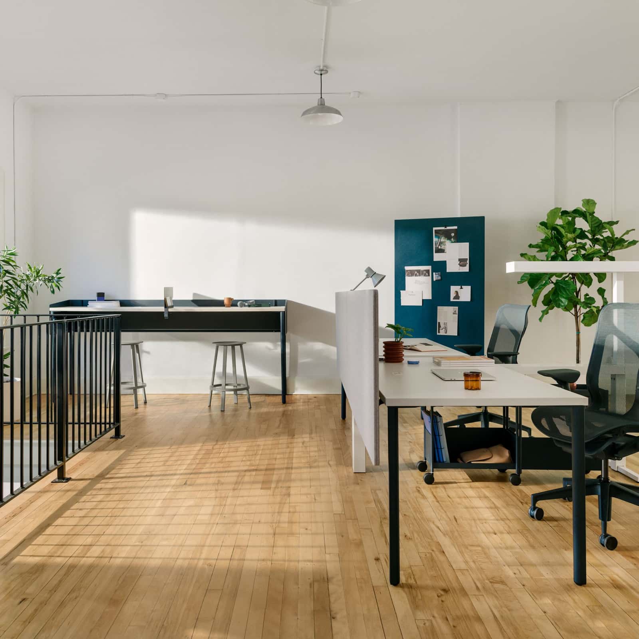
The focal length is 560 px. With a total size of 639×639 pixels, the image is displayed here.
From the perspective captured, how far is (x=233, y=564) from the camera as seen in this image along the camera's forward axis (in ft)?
7.21

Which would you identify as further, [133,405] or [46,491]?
[133,405]

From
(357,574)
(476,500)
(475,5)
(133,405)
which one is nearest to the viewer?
(357,574)

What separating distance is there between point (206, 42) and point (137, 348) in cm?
293

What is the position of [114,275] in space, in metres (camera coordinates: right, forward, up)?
(-2.20, 5.97, 0.47)

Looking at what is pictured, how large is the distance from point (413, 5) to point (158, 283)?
366 cm

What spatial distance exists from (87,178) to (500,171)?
4368mm

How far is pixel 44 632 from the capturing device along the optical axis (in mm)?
1747

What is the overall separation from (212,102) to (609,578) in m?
5.42

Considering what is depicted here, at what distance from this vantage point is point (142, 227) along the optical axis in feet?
19.6

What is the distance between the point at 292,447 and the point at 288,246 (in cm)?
264

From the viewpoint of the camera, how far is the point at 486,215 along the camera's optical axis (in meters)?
5.81

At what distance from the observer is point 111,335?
3918 mm

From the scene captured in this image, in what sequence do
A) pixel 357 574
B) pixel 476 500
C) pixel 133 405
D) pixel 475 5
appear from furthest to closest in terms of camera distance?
1. pixel 133 405
2. pixel 475 5
3. pixel 476 500
4. pixel 357 574

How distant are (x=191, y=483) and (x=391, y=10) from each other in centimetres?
337

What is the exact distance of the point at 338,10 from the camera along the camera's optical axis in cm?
386

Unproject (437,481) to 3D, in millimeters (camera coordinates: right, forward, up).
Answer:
(671, 3168, -922)

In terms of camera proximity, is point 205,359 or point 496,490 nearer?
point 496,490

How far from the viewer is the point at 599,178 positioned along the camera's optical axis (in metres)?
5.85

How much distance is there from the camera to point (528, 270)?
9.21 ft

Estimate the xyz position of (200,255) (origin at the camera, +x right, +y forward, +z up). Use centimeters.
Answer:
(-127, 595, 68)

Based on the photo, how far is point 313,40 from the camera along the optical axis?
433 cm

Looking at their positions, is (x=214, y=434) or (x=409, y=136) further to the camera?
(x=409, y=136)
